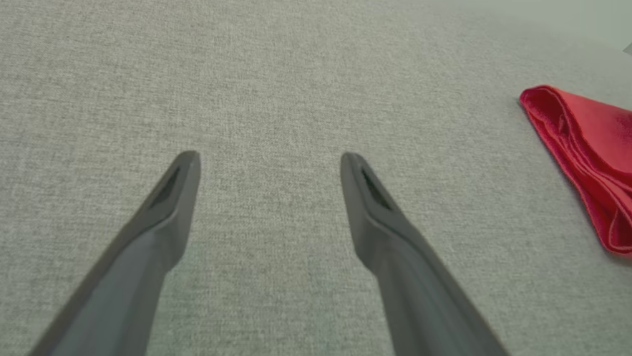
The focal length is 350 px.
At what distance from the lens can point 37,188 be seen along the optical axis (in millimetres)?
117

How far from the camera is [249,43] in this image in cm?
20.7

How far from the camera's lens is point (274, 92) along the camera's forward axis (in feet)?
0.621

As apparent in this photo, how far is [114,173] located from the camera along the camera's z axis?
13.1cm

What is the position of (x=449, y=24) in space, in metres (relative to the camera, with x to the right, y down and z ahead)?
(0.128, -0.147, 0.339)

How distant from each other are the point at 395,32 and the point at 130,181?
9.41 inches

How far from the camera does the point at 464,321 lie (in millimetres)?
65

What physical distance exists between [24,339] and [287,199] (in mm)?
106

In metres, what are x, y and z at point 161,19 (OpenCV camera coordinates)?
(-0.094, -0.097, 0.193)

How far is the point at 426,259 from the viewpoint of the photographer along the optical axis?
7.4 cm

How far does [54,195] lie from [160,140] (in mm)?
47

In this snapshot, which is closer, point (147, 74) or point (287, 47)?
point (147, 74)

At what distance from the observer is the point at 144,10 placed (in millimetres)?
192

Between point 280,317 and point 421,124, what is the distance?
5.62 inches

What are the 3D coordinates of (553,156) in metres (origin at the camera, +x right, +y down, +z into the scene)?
(0.155, -0.015, 0.249)

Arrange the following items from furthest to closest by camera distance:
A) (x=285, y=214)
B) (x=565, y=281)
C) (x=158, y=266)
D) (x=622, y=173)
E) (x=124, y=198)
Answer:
(x=622, y=173), (x=565, y=281), (x=285, y=214), (x=124, y=198), (x=158, y=266)

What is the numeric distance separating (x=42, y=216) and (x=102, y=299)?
3.16 inches

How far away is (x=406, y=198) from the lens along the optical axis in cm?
18.2

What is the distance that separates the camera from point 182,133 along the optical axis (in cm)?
15.3

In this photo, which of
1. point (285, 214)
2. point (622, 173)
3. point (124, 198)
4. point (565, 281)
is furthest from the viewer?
point (622, 173)

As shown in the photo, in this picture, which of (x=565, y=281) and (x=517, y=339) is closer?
(x=517, y=339)

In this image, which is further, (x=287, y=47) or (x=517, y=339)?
(x=287, y=47)

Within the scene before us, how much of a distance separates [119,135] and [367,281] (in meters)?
0.123
